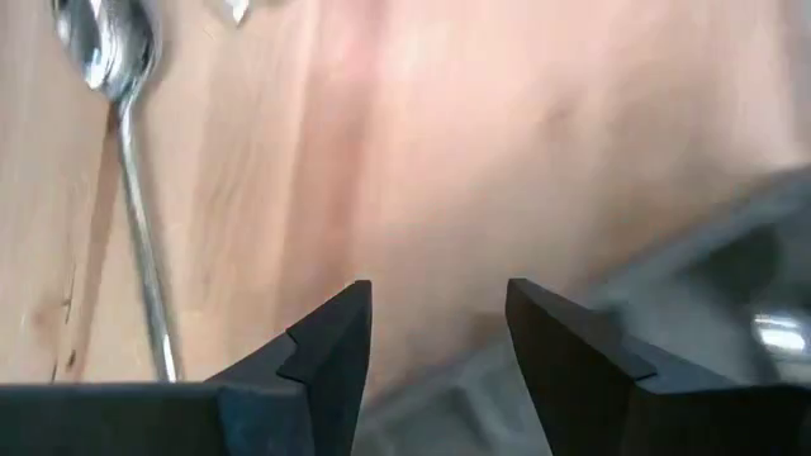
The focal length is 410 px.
Is the spoon seen at <108, 32> within a radius of 300 millimetres around the gripper fingertips? Answer: yes
